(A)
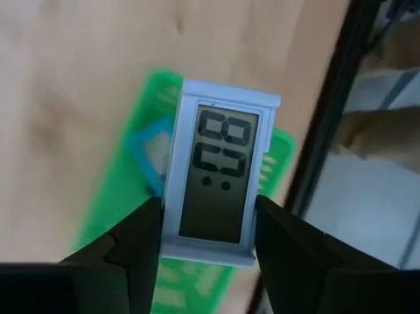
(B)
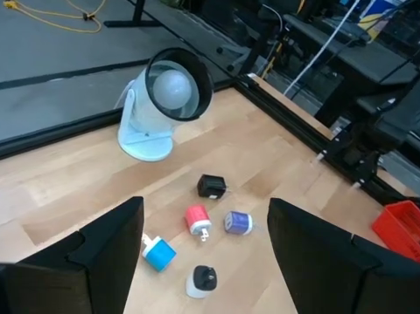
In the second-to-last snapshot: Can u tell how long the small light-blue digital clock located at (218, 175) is About 2.3 inches
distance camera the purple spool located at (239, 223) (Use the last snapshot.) About 17.7 inches
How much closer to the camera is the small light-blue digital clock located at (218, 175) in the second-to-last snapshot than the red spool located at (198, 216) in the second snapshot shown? 13.0 inches
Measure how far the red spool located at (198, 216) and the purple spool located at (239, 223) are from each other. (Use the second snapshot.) About 2.8 inches
